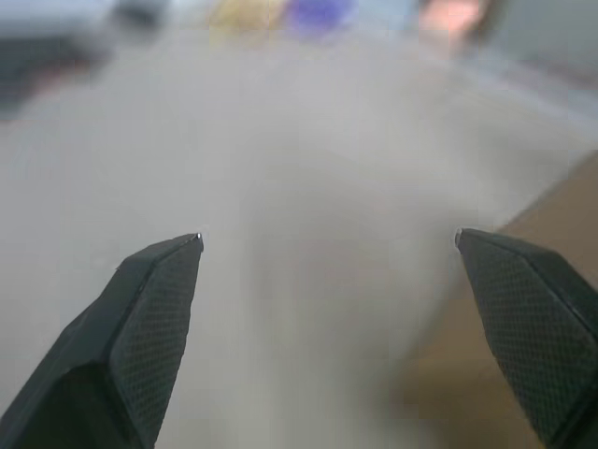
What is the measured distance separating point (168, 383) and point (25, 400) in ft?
0.091

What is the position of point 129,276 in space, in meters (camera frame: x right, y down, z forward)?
(-0.033, 0.010, 0.071)

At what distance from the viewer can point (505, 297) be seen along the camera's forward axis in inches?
3.13

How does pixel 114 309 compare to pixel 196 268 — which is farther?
pixel 196 268

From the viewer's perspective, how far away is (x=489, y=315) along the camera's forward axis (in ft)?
0.284

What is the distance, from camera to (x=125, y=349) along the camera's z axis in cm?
6.0

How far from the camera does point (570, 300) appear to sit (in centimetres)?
6.3

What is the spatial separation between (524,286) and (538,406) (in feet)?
0.074

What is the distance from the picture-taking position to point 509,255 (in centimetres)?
7.8

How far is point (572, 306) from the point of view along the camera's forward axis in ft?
0.203

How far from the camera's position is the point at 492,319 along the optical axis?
8.5 centimetres

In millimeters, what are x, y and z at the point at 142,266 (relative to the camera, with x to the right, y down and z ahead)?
(-31, 8, 73)

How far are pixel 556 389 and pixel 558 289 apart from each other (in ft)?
0.058

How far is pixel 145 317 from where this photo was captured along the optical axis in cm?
6.6

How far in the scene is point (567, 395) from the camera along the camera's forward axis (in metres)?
0.062

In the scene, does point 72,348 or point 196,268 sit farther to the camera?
point 196,268

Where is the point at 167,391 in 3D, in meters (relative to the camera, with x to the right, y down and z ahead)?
(-0.027, 0.034, 0.075)

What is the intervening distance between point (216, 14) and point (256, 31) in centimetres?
6.9

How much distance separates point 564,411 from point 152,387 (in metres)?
0.074
